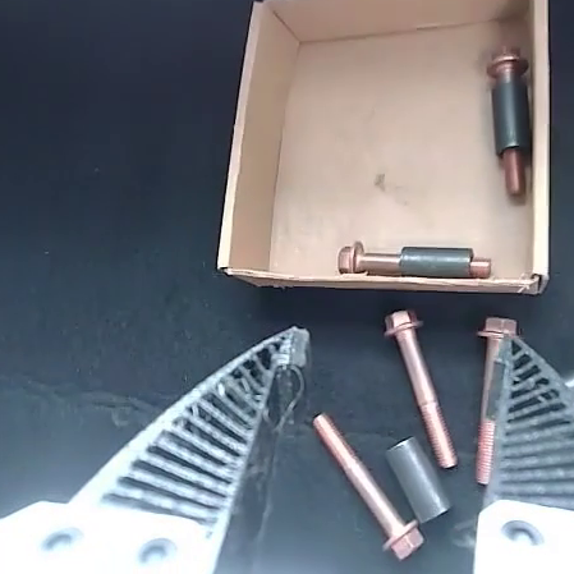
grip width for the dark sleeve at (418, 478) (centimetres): 1.8
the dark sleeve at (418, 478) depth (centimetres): 26.6
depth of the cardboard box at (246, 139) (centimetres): 30.2
